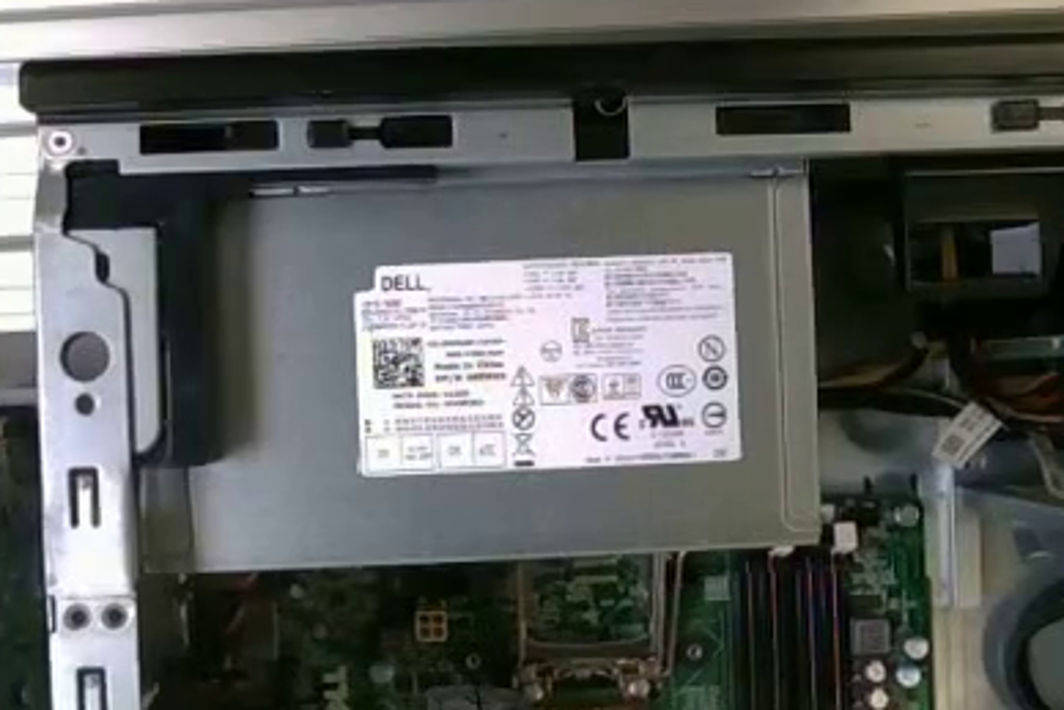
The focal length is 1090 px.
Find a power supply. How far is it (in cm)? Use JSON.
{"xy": [484, 390], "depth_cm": 22.1}
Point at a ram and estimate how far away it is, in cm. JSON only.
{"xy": [4, 626], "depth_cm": 30.8}
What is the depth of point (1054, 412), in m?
0.342
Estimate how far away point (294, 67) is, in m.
0.210
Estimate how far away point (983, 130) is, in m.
0.213
